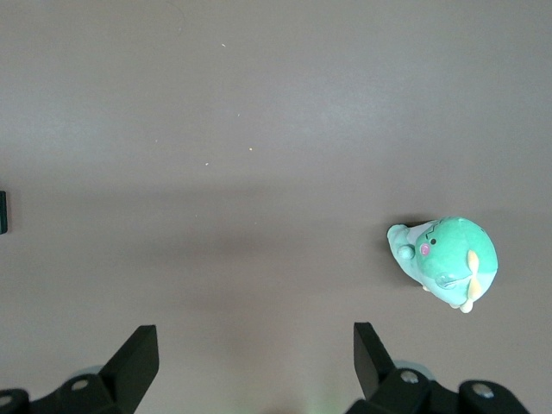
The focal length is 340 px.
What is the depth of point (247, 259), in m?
0.632
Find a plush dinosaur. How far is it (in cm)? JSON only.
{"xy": [446, 260], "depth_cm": 44.5}
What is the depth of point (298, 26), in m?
0.550
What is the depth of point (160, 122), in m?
0.589
